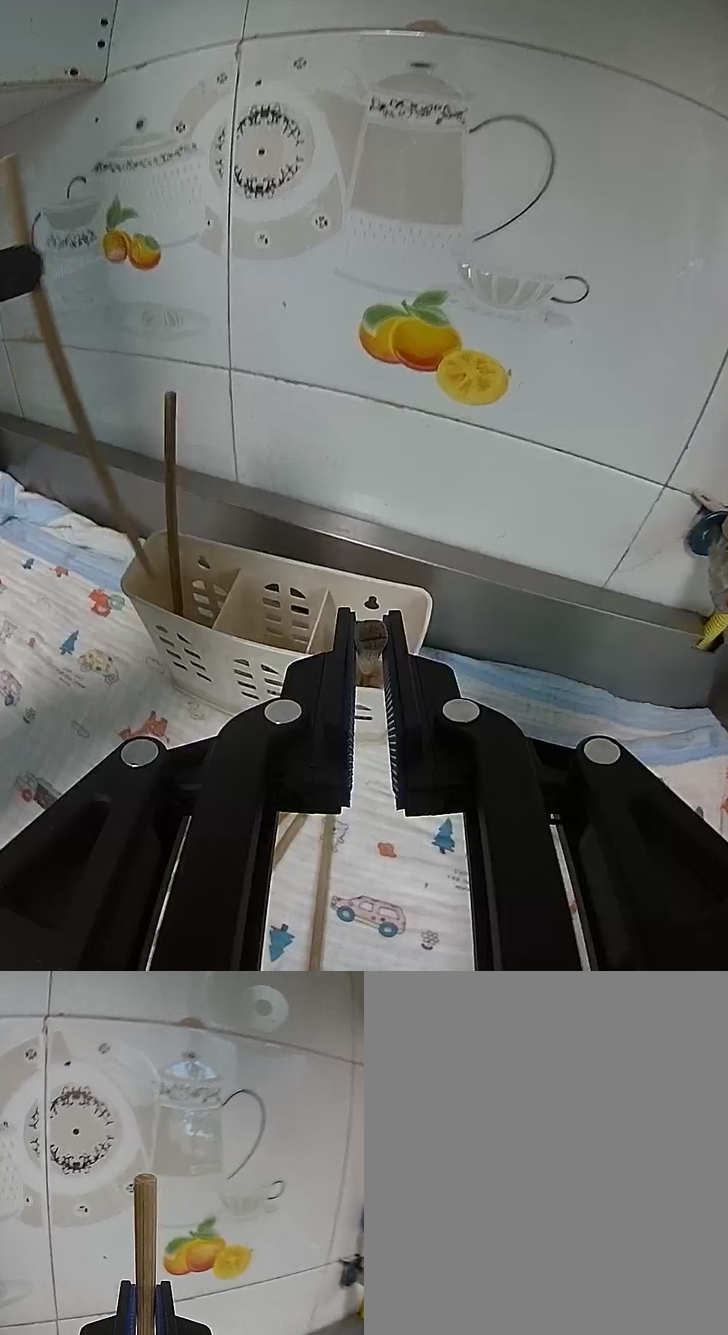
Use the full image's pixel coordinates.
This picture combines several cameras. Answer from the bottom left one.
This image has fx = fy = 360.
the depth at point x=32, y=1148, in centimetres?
25.0
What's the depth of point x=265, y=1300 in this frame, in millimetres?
386
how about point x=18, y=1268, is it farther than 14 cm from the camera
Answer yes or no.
Yes.
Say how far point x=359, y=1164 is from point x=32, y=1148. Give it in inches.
14.6
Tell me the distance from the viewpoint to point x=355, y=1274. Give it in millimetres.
437
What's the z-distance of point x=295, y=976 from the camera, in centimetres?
33.2
